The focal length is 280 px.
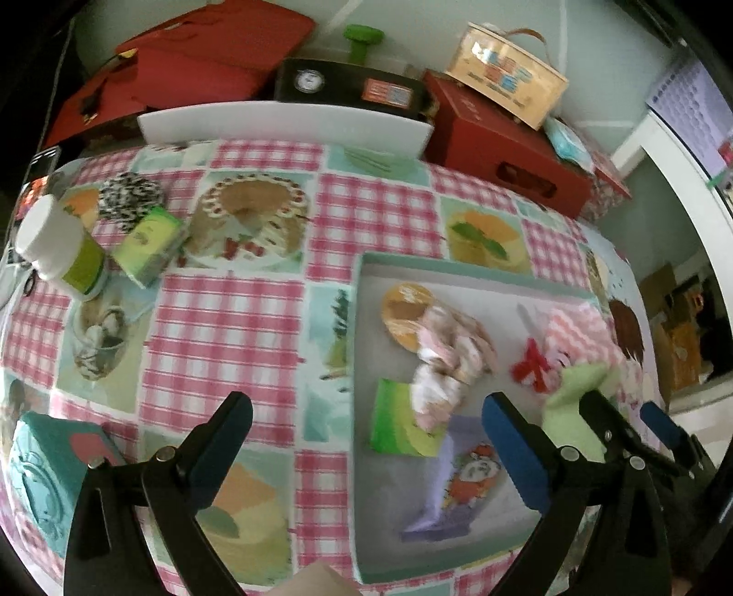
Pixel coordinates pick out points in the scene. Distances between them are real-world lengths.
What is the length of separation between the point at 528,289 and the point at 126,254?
0.369m

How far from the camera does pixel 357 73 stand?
23.5cm

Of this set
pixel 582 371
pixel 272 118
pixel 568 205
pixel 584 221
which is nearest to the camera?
pixel 582 371

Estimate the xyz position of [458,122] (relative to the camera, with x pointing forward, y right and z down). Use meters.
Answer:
(0.312, 0.132, -0.270)

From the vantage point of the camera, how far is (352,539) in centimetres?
12.6

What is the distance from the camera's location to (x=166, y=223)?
181 mm

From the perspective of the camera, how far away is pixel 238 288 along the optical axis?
20.0 centimetres

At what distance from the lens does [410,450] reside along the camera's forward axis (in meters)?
0.158

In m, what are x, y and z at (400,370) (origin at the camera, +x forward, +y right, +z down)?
(0.200, 0.026, 0.040)

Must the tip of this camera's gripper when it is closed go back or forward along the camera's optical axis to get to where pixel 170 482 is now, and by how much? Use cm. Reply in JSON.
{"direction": "back", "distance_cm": 7.8}

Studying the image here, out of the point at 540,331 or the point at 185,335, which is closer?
the point at 185,335

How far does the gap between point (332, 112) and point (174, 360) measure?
1.008 ft

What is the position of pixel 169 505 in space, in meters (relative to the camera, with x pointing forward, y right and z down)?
(0.045, -0.049, 0.047)

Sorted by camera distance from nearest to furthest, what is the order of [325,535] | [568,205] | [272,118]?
[325,535], [272,118], [568,205]

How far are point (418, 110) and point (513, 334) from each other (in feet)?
0.948

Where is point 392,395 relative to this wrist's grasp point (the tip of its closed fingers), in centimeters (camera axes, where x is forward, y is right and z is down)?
(3.7, 1.7, 1.4)

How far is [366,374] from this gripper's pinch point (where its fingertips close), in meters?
0.063

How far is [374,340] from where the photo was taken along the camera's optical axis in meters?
0.203

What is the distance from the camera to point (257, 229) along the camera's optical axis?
0.726 feet

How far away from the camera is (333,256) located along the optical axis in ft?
0.740

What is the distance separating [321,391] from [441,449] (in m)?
0.088

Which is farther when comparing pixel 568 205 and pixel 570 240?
pixel 568 205

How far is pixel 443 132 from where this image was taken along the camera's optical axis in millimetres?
345

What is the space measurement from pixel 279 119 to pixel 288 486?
37.1 cm

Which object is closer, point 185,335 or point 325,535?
point 325,535

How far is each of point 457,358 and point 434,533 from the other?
0.127 metres

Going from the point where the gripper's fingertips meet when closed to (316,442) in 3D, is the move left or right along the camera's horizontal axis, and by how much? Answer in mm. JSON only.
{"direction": "left", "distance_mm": 32}
